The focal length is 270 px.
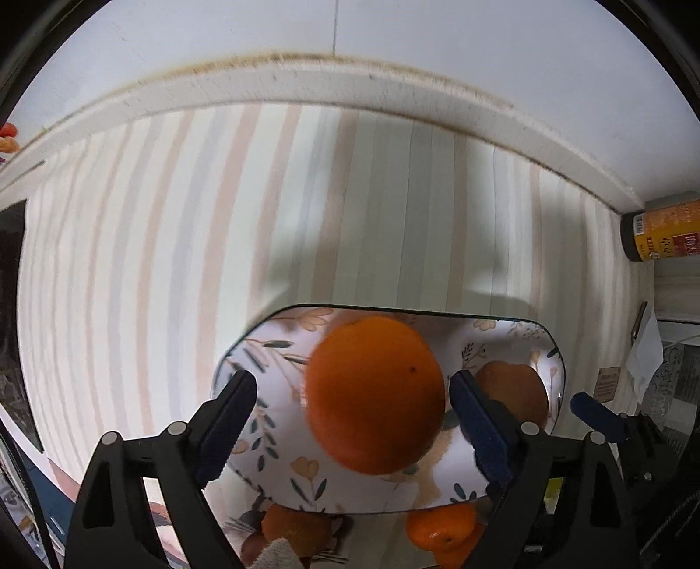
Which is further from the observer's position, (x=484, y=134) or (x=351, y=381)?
(x=484, y=134)

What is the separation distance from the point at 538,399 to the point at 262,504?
229 mm

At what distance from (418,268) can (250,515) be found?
25.7 cm

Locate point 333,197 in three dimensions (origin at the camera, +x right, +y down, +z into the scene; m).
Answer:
(-0.011, -0.060, 0.179)

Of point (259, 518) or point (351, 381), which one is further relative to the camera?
point (259, 518)

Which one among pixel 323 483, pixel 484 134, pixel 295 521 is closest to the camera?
pixel 295 521

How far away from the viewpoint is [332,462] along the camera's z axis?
163 millimetres

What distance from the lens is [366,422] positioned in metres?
0.100

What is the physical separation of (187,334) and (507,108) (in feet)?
0.982

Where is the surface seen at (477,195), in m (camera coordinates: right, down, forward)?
(0.101, -0.072, 0.188)

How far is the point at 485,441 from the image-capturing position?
7.0 cm

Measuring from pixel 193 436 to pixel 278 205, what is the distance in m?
0.152

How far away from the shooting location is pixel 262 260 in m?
0.173

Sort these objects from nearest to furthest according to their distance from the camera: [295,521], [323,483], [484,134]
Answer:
[295,521] < [323,483] < [484,134]

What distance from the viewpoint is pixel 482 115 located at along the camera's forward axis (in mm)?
164

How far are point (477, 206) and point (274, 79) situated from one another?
0.607 feet

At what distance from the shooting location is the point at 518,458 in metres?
0.055

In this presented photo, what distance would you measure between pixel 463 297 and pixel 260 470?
7.58 inches

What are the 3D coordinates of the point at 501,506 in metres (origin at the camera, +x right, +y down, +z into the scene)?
(0.035, 0.051, 0.038)

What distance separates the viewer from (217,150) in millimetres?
173

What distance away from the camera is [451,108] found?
0.545 ft

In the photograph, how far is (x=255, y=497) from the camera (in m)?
0.163

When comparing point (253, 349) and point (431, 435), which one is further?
point (253, 349)
